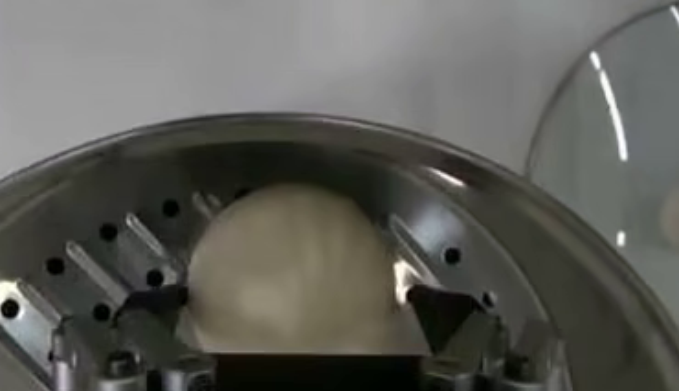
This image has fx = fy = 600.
The Euclidean distance from the perforated tray seen at (44, 312) to the spot at (406, 248) measures 15.0 cm.
Ranking the spot at (331, 131) and the perforated tray seen at (44, 312) by depth, the farther comes out as the perforated tray seen at (44, 312).
The depth of the spot at (406, 248) is 26.9 cm.
Of the spot at (580, 347) and the spot at (560, 178), the more distant from the viewpoint is the spot at (560, 178).
In camera coordinates, the spot at (534, 96) has a depth of 41.6 cm.
The actual distance between the spot at (534, 96) and the spot at (580, 347) is close to 22.0 cm.
From the spot at (589, 142) to the spot at (331, 131) it is 29.3 cm.
